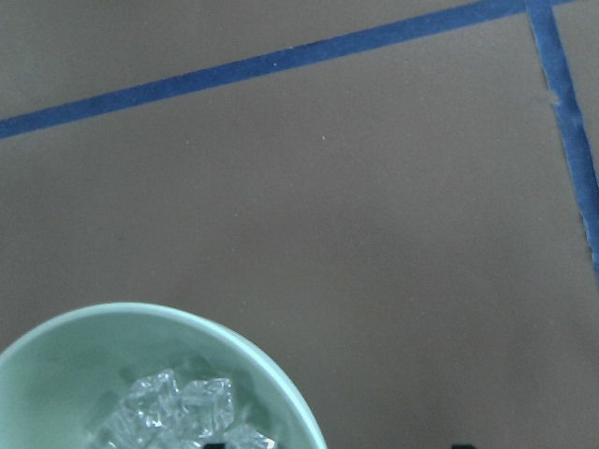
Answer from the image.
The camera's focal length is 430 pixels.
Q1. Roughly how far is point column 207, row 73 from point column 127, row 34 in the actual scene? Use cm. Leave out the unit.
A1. 4.9

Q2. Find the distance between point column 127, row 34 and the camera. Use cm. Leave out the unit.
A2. 21.5

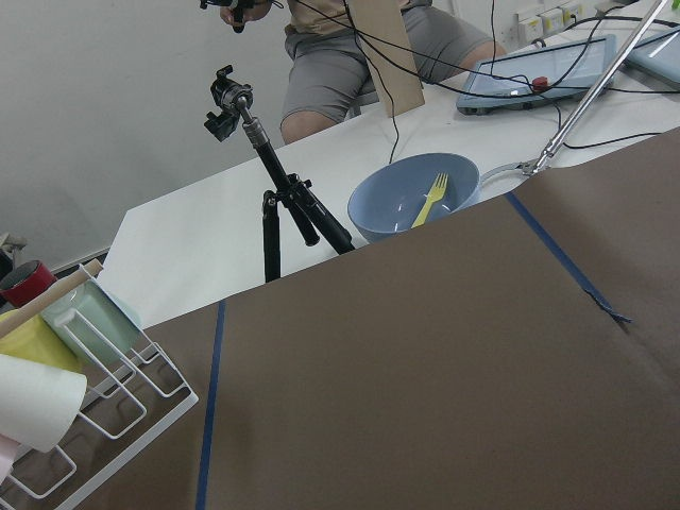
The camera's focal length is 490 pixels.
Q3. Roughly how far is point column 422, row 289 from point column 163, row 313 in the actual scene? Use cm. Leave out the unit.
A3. 52.4

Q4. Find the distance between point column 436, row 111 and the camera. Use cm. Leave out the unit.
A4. 110.2

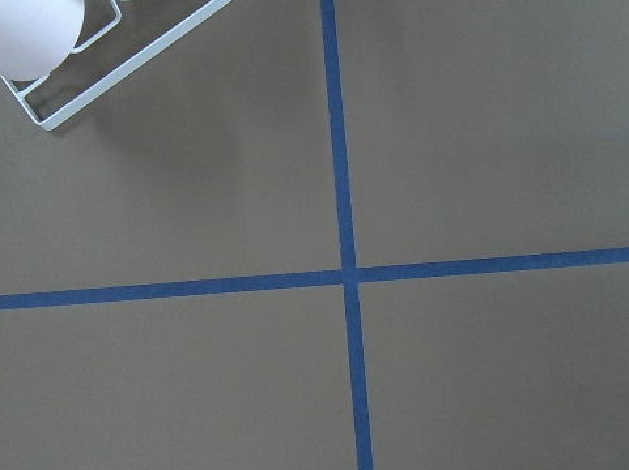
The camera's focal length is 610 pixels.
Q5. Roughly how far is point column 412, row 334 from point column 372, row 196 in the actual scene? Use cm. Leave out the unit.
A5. 9.7

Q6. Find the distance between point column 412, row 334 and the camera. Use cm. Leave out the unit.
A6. 40.2

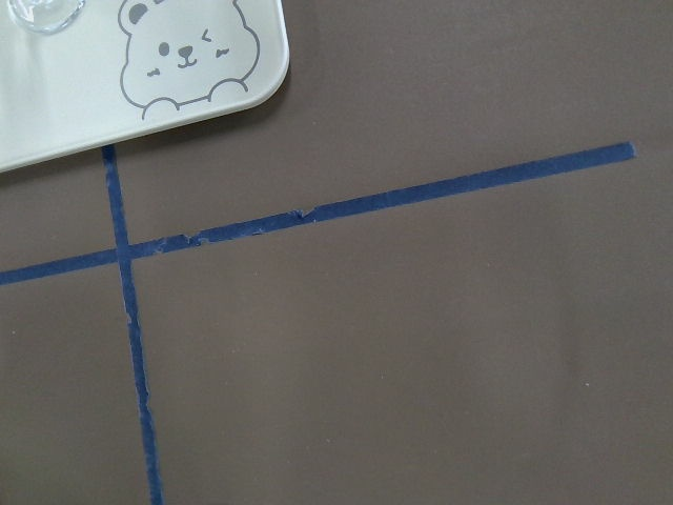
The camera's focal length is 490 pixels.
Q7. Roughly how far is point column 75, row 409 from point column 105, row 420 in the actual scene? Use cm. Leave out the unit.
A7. 2.5

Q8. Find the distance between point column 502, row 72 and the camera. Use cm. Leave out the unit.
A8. 28.8

